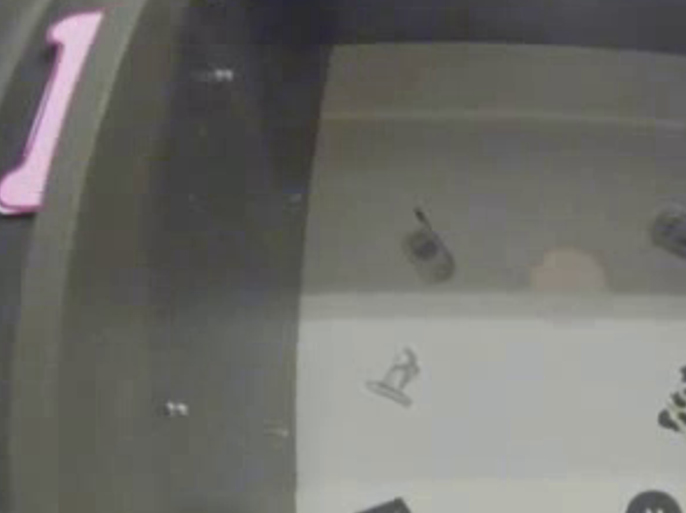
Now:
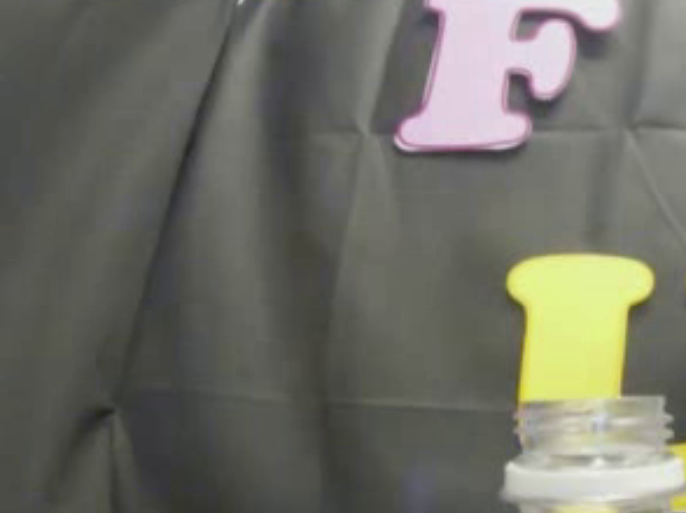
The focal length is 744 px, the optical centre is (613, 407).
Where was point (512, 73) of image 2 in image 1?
hidden
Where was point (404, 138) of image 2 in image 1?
[1, 198]
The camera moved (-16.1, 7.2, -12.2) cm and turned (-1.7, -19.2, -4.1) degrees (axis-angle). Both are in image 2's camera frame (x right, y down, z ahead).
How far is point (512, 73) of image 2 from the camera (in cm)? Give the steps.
Same point in image 1: hidden, so can't triangulate
Estimated depth ≈ 93.7 cm
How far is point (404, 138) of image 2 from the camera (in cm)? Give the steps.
Same point in image 1: (1, 198)
Lens distortion: too large to triangulate
Estimated depth ≈ 92.0 cm
